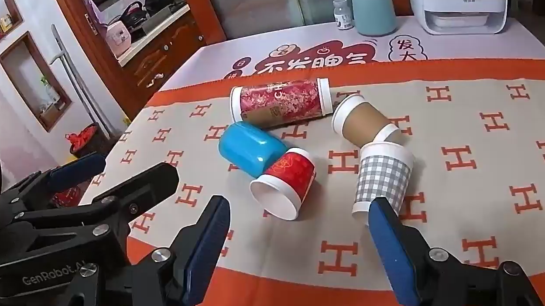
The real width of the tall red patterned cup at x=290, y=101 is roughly 0.07 m.
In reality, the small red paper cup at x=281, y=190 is 0.06 m wide.
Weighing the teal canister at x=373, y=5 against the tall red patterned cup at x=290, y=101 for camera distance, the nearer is the tall red patterned cup.
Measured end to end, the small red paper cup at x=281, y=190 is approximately 0.09 m.
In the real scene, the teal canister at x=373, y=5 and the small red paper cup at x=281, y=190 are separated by 0.53 m, point to point.
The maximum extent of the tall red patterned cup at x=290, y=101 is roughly 0.17 m.
